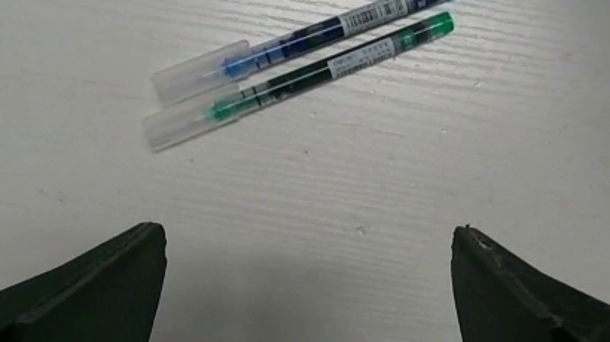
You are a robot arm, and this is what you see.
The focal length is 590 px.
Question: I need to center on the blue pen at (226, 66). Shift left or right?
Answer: Easy: left.

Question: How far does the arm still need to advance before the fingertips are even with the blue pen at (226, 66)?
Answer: About 112 millimetres, forward only.

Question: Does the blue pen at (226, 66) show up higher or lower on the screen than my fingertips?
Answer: In the frame, the blue pen at (226, 66) appears higher than the fingertips.

